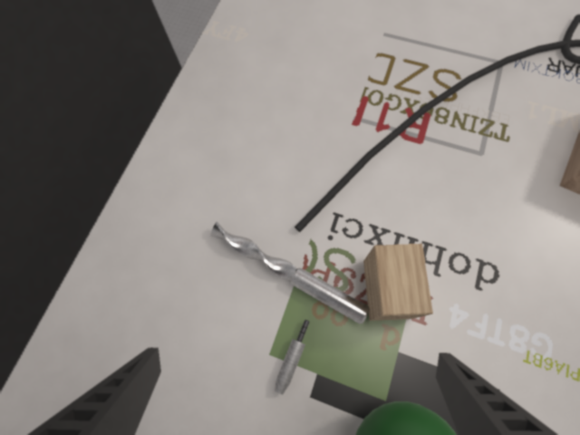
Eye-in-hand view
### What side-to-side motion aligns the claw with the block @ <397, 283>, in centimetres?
right 5.4

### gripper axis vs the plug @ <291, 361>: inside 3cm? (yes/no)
No.

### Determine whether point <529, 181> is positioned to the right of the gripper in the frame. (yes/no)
Yes.

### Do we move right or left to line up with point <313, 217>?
right

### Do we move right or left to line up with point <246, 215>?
left

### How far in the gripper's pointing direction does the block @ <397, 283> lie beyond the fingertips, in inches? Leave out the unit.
3.0

